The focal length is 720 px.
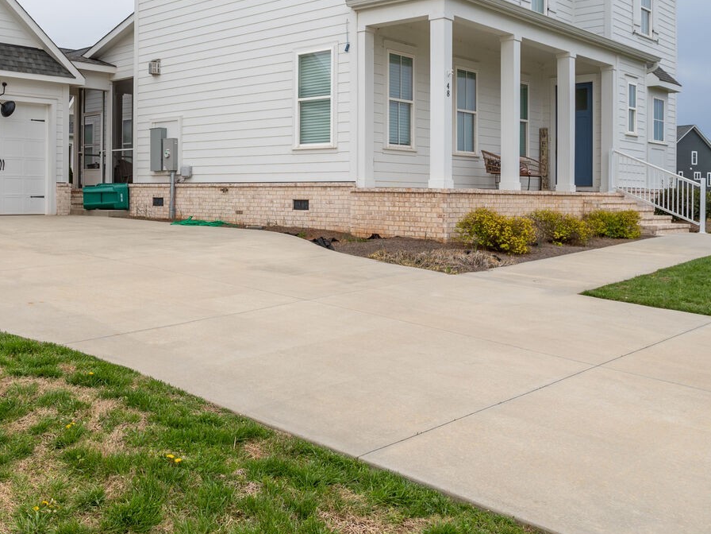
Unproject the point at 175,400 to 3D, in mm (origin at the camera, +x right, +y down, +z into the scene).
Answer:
(-1006, 731, 3950)

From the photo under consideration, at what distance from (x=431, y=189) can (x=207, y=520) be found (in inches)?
386

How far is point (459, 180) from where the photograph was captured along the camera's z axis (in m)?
15.4

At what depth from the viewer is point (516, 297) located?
796cm

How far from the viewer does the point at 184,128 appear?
1550cm

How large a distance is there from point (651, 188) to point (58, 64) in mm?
15254

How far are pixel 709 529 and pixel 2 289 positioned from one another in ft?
18.8

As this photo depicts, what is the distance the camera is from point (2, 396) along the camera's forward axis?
12.5 feet

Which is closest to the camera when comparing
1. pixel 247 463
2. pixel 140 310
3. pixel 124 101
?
pixel 247 463

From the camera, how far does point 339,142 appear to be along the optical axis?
519 inches

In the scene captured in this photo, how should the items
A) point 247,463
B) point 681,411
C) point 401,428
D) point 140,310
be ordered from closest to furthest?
point 247,463 → point 401,428 → point 681,411 → point 140,310

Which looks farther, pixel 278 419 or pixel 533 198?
pixel 533 198

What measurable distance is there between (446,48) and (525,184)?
6.45 m

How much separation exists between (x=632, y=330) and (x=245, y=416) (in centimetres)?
400

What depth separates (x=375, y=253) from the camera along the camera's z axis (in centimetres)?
1058

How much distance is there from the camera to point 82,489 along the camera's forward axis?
2923 millimetres

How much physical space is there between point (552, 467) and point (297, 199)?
10486mm

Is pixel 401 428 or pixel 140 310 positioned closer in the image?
pixel 401 428

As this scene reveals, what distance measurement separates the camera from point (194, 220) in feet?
49.4

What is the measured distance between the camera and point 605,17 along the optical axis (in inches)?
777

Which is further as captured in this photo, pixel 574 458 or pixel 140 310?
pixel 140 310

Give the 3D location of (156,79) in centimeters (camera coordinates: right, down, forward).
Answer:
(-464, -438, 1596)

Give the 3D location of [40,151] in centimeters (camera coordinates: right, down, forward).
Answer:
(-746, -271, 1584)
